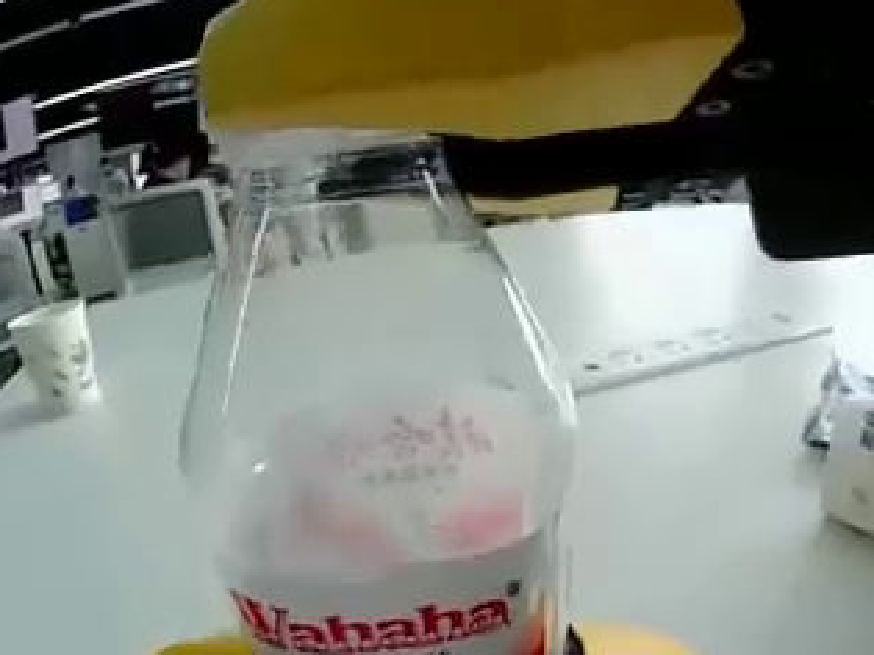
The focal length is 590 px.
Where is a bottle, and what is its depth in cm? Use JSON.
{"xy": [381, 409], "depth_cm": 6.5}
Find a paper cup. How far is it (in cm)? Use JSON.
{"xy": [48, 337], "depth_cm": 40.0}
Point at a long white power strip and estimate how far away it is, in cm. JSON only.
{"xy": [664, 353], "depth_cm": 37.8}
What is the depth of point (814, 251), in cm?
7.5
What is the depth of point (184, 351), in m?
0.529
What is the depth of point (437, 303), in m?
0.065
